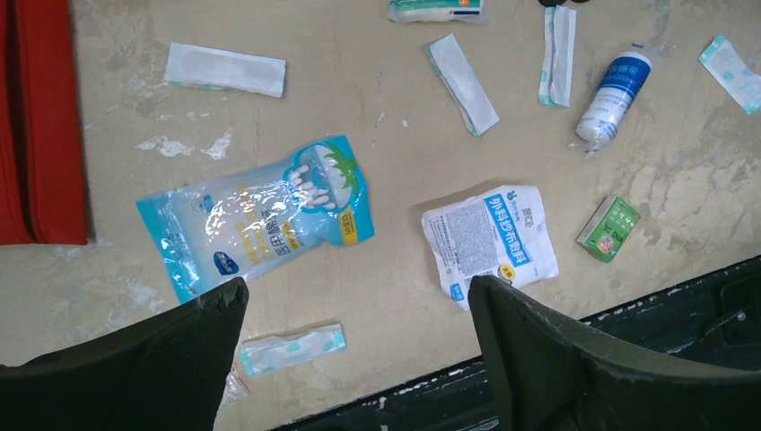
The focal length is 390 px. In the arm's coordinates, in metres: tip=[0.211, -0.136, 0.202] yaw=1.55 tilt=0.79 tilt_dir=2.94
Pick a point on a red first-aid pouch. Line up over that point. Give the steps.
Red first-aid pouch: at (43, 213)
Going straight down, the gripper lands at: (338, 237)
Offset right in the picture ≈ -0.212 m
Offset up in the picture ≈ 0.021 m
Picture right, in the arm's axes = (cos(yaw), sin(yaw)) = (cos(1.55), sin(1.55)) = (0.021, 1.000)
Picture up, in the arm's axes = (-sin(yaw), cos(yaw)) = (-1.000, 0.021)
Move = offset right × picture right + offset up × picture up = -0.212 × (0.021, 1.000) + 0.021 × (-1.000, 0.021) = (-0.025, -0.212) m
New position = tip + move = (0.211, -0.136) + (-0.025, -0.212) = (0.186, -0.348) m
Distance to move = √((-0.025)² + (-0.212)²) = 0.213 m
Lined up already (within 0.02 m)? 0.213 ≥ 0.02, so no
